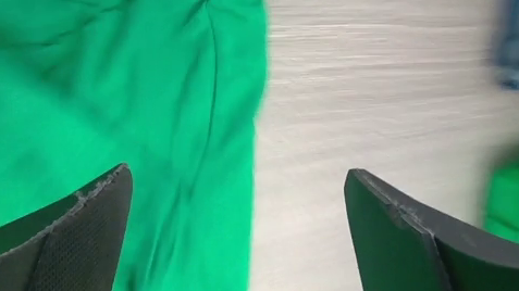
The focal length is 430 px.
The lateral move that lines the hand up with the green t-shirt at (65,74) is 10.5 centimeters to the left.
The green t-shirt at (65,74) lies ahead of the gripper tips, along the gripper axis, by 10.1 centimeters.
